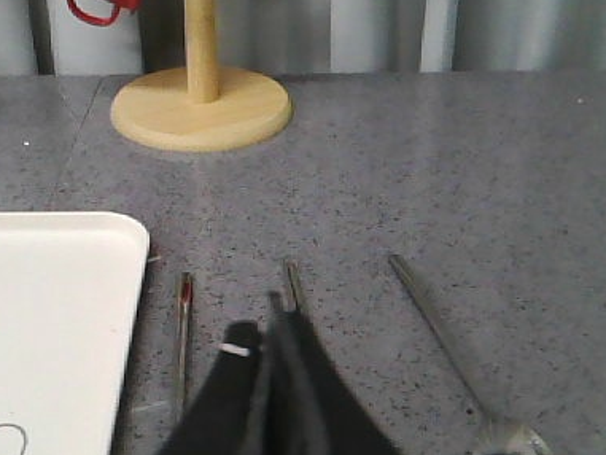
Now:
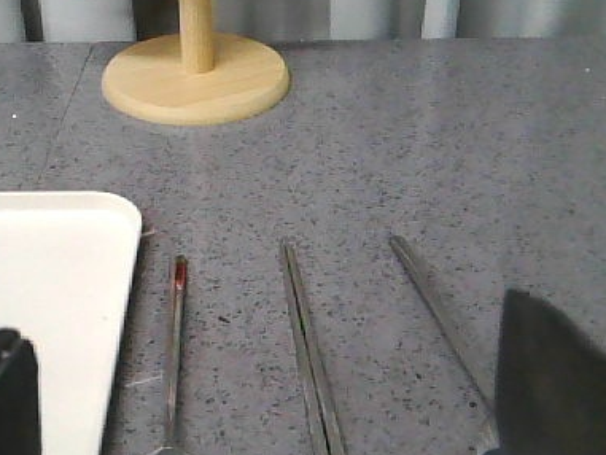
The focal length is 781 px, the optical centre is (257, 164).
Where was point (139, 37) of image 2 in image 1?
[146, 69]
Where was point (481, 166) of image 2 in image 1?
[477, 190]
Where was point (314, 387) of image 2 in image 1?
hidden
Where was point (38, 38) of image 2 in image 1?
[50, 71]
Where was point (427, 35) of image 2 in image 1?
[424, 68]
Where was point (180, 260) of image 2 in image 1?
[186, 276]
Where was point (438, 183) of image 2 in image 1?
[435, 206]
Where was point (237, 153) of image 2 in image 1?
[241, 178]
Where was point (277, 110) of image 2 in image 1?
[280, 138]
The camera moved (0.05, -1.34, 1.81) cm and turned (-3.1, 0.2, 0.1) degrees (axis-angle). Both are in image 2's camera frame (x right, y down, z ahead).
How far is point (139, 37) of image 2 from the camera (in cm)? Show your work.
Same point in image 1: (146, 69)
Lens distortion: small
With the camera's turn undone = (146, 69) rotated by (3.1, -0.2, -0.1) degrees = (142, 26)
Parallax in y = 26 - 37 = -11 px
Pixels from centre = 26 - 164 = -138 px
Depth = (focal length * move down - pixels from centre * move ahead) / parallax = (781 * (-1.34) - (-138) * 1.81) / (-11) = (-1046.54 - (-249.78)) / (-11) = -796.76 / (-11) = 72.4 cm
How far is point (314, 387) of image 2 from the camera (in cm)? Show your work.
Same point in image 1: hidden, so can't triangulate
Estimated depth ≈ 36.1 cm
